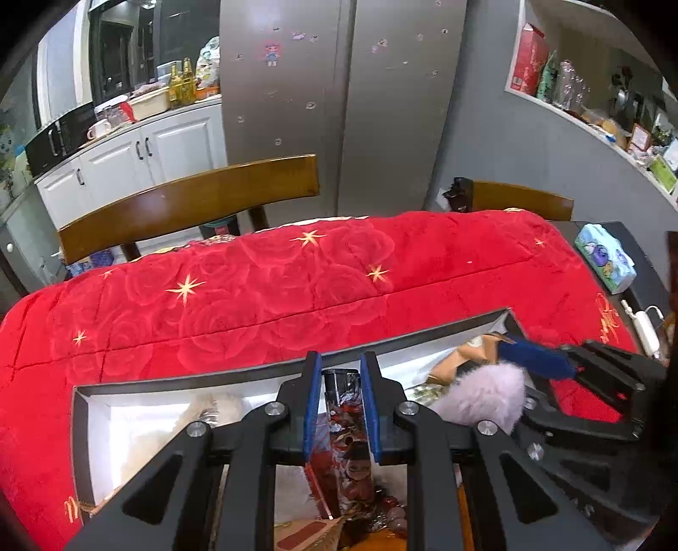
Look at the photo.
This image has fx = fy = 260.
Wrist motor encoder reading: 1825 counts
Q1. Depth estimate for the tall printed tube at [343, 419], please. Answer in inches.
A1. 4.0 inches

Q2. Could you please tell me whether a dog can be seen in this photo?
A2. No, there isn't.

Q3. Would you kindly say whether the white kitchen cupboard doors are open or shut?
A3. They are shut.

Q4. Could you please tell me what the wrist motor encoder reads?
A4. The wrist motor encoder reads 1825 counts.

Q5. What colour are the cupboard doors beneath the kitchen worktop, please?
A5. The cupboard doors are white.

